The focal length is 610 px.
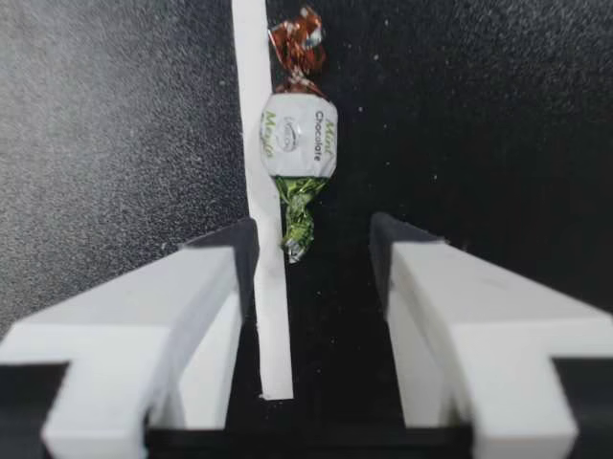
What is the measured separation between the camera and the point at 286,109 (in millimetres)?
146

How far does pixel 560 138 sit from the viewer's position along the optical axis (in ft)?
0.54

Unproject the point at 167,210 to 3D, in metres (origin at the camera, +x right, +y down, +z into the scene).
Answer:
(-0.037, -0.007, 0.167)

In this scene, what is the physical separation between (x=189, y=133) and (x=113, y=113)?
0.02 m

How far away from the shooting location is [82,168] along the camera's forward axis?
167 millimetres

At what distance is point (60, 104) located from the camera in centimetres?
16.5

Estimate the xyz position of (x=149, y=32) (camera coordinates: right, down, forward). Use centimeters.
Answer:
(-4.1, -5.5, 16.3)

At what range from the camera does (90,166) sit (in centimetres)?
16.7

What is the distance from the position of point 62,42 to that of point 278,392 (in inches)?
4.44

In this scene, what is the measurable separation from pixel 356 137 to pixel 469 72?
0.04 meters

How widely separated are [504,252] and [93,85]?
0.395ft

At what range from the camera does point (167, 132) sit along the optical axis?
165 mm

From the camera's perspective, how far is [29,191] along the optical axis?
6.62 inches

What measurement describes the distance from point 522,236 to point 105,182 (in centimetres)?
11.5

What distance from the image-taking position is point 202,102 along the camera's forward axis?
164 mm

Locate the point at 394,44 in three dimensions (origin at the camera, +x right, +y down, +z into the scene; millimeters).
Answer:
(24, -52, 163)

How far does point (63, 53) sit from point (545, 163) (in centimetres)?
13.3

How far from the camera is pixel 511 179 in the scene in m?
0.17
